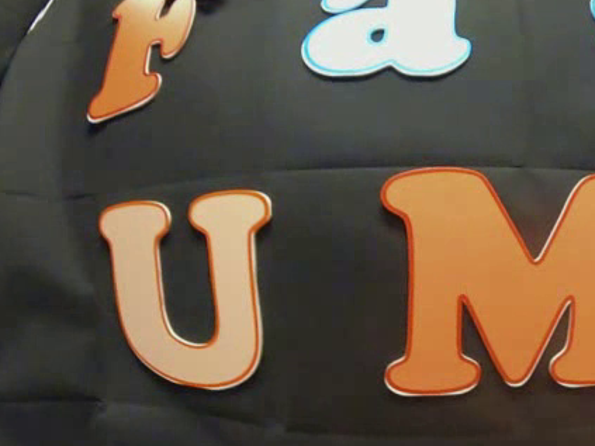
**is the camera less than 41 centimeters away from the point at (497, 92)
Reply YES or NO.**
NO.

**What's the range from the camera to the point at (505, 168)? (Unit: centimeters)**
55.4 centimeters.

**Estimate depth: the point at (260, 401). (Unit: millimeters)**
622 millimeters.

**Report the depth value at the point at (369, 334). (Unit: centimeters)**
58.1 centimeters.

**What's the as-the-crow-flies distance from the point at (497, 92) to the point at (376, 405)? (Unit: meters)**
0.534 meters.

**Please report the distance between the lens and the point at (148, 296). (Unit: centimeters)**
69.5 centimeters.

